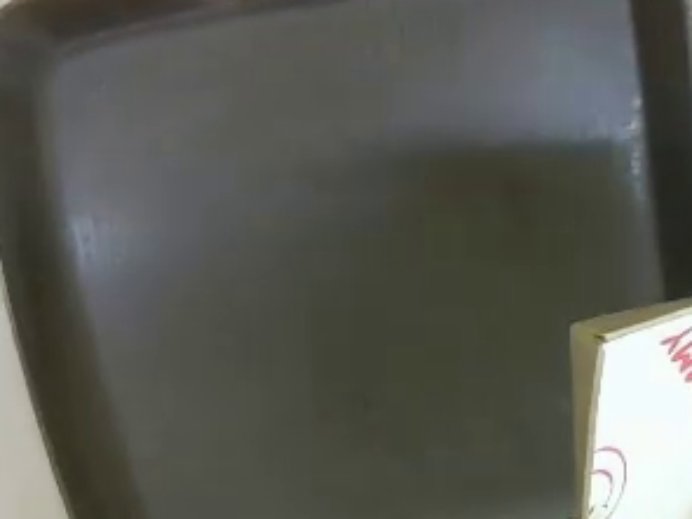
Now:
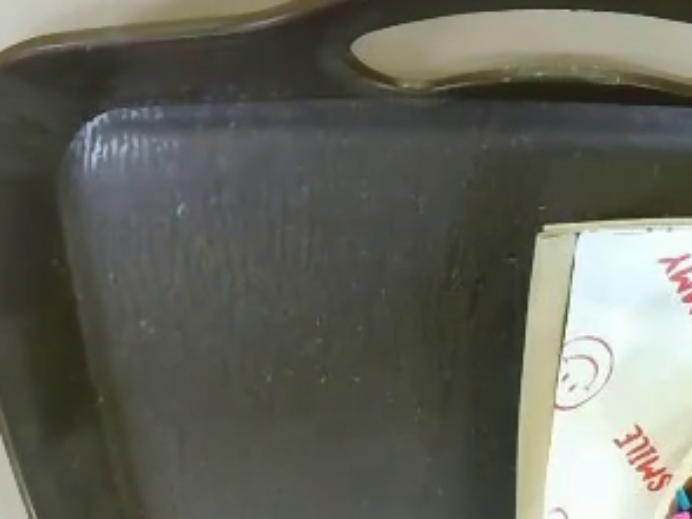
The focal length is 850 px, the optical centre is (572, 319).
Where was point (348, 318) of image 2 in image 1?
[202, 141]
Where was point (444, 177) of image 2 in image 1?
[249, 43]
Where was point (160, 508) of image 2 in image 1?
[91, 318]
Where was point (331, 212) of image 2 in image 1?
[188, 77]
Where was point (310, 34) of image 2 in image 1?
out of view
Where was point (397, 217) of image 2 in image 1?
[225, 72]
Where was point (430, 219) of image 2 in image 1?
[243, 70]
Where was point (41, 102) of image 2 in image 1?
[20, 37]
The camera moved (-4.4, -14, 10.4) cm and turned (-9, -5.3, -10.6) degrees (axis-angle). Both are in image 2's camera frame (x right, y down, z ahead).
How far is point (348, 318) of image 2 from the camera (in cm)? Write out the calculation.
Match in image 1: (202, 141)
Lens distortion: too large to triangulate
Depth: about 19.8 cm
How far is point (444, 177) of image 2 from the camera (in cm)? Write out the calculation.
Match in image 1: (249, 43)
Lens distortion: too large to triangulate
Depth: about 18.4 cm
